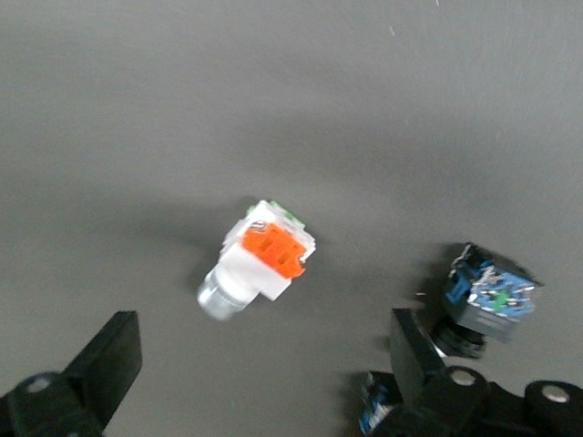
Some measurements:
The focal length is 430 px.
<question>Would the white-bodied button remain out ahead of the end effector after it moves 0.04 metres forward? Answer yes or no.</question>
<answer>yes</answer>
